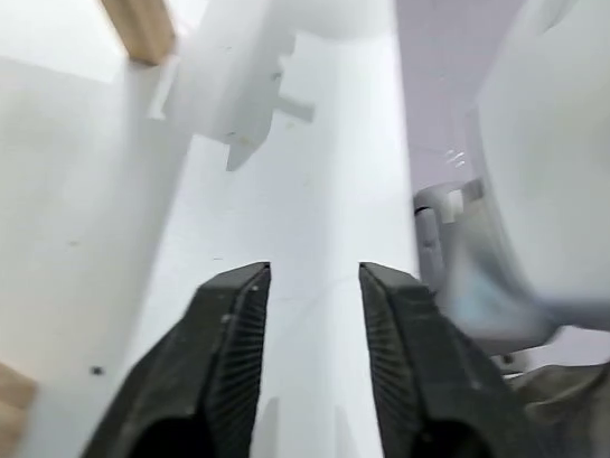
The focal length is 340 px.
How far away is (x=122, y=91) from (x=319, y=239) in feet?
0.451

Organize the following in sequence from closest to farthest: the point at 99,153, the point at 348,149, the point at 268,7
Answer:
1. the point at 99,153
2. the point at 348,149
3. the point at 268,7

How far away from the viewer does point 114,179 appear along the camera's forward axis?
0.165m

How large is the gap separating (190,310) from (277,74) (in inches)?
7.97

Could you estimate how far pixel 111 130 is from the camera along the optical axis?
0.594 feet

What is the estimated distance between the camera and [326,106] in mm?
229

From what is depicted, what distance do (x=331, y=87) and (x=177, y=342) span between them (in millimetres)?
217

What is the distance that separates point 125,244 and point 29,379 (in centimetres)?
5.9

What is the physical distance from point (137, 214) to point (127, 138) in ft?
0.156

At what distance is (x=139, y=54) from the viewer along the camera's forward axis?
0.204m

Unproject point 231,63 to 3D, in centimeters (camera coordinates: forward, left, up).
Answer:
(22.7, 4.8, 10.7)

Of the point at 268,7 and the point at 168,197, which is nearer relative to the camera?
the point at 168,197

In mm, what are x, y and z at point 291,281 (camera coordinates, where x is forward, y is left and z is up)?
(158, 6, -25)

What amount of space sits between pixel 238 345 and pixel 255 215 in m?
0.113

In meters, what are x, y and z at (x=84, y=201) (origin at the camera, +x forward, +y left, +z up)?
(0.156, 0.100, 0.012)

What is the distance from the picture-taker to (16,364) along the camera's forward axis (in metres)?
0.118

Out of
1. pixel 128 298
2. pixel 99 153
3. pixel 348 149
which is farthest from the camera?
pixel 348 149

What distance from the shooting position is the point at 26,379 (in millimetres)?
117

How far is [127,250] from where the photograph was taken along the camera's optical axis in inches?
5.86

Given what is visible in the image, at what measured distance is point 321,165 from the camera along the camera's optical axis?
0.660 feet

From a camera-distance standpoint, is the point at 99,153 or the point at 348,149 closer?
the point at 99,153

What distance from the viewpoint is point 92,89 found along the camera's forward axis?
191mm

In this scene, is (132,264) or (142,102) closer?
(132,264)
